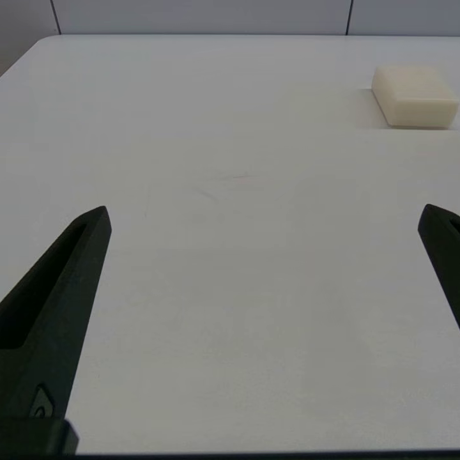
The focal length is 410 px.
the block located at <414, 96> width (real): 8 centimeters.
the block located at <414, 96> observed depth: 37 centimeters.
